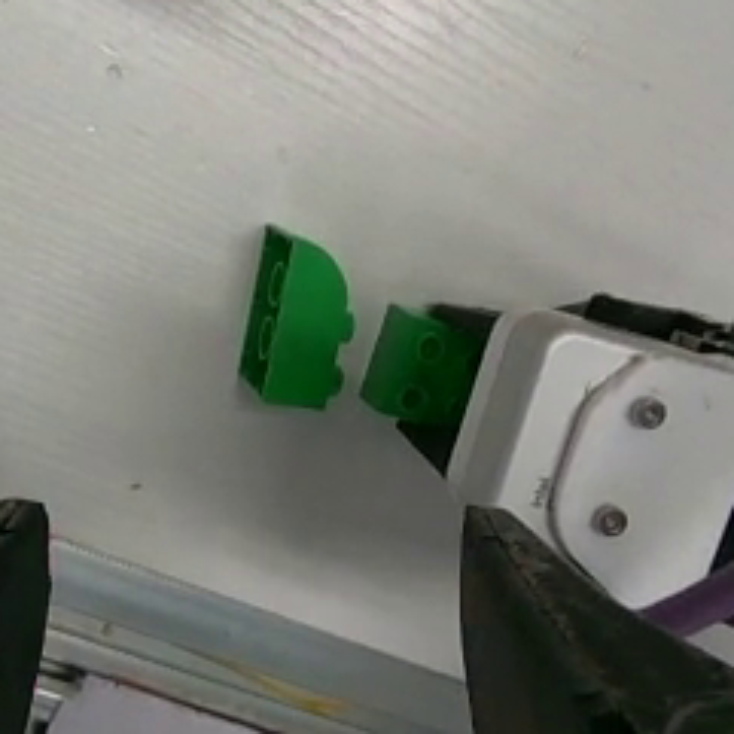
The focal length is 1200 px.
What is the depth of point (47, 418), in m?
0.354
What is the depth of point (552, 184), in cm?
37.5
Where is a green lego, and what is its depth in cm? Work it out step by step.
Pixel: (296, 321)
Opposite edges: (285, 403), (315, 244)
Apparent span = √((315 - 285)² + (403 - 244)²) = 162 px
Real span ≈ 4.5 cm
Distance = focal length · real span / apparent span = 1200 · 4.5 / 162 = 33.3 cm
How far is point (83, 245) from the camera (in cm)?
34.3
